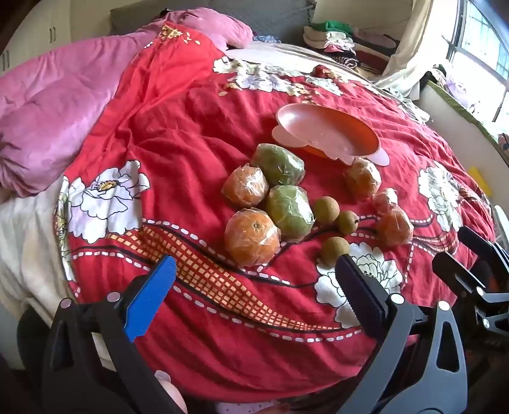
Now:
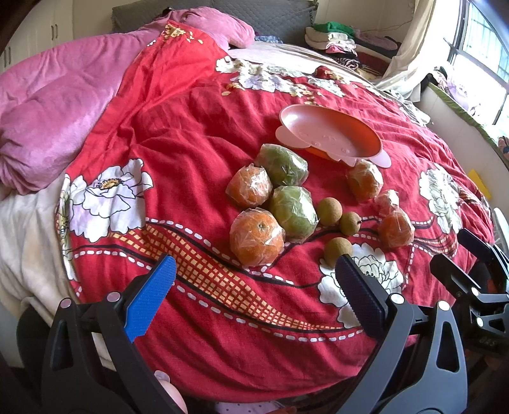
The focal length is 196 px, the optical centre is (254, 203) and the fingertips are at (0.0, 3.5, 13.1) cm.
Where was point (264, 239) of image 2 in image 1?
[259, 239]
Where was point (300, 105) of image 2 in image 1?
[298, 104]
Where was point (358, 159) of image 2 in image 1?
[355, 157]
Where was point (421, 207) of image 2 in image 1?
[420, 205]
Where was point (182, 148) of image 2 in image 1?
[178, 149]
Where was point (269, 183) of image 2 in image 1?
[265, 182]
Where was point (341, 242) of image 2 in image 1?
[338, 241]
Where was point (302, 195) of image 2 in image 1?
[298, 194]
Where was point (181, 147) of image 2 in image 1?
[178, 148]
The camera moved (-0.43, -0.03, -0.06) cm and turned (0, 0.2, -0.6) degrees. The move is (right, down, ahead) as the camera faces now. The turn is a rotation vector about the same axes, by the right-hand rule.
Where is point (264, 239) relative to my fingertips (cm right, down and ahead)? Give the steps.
Same point in image 1: (259, 239)
Lens distortion: small
With the camera's turn undone = (259, 239) rotated by (0, -0.2, 0.6) degrees = (258, 239)
Parallax in x = 258 − 264 = -6 px, too small to triangulate
Estimated depth ≈ 13.0 cm
Right of the camera = (x − centre x) × depth ÷ focal length = (264 − 254) × 13.0 ÷ 196 = 0.7 cm
Down from the camera = (y − centre y) × depth ÷ focal length = (239 − 203) × 13.0 ÷ 196 = 2.4 cm
From the fingertips = (right, down, depth) − fingertips = (0.7, 2.4, 13.0) − (0.0, 3.5, 13.1) = (0.7, -1.1, -0.1) cm
Is that point where the fingertips would close? maybe
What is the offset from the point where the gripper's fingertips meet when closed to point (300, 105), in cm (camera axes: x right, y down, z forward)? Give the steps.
Same point in image 1: (298, 104)
Lens distortion: too large to triangulate
Estimated depth ≈ 28.1 cm
Right of the camera ≈ 7.5 cm
Down from the camera ≈ -15.7 cm
From the fingertips = (right, down, depth) − fingertips = (7.5, -15.7, 28.1) − (0.0, 3.5, 13.1) = (7.5, -19.2, 15.0) cm
Is that point where the fingertips would close? no
